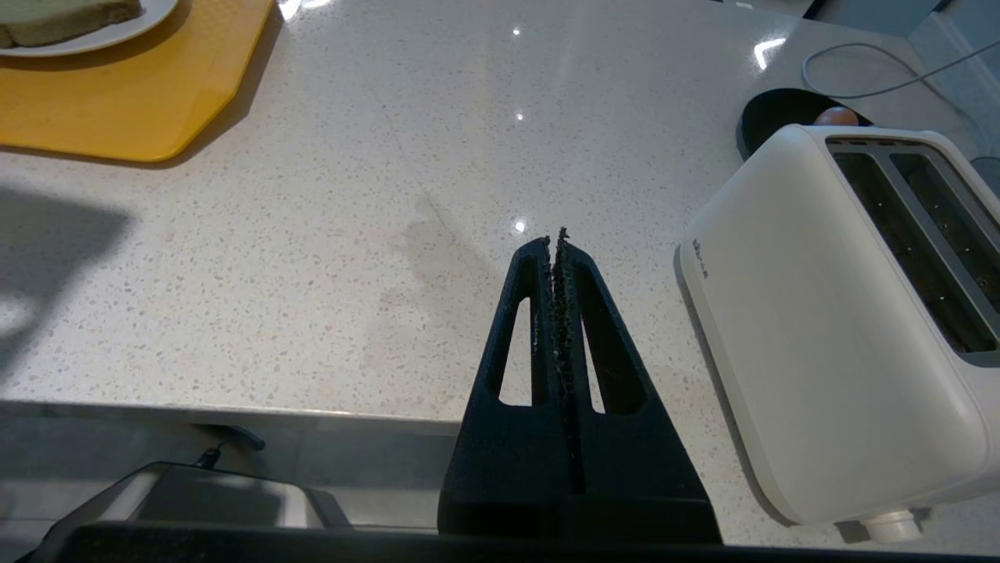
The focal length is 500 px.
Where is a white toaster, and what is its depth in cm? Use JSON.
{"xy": [841, 243], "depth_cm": 27.8}
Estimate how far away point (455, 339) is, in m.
0.371
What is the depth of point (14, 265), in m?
0.337
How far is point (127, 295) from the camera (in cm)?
34.3
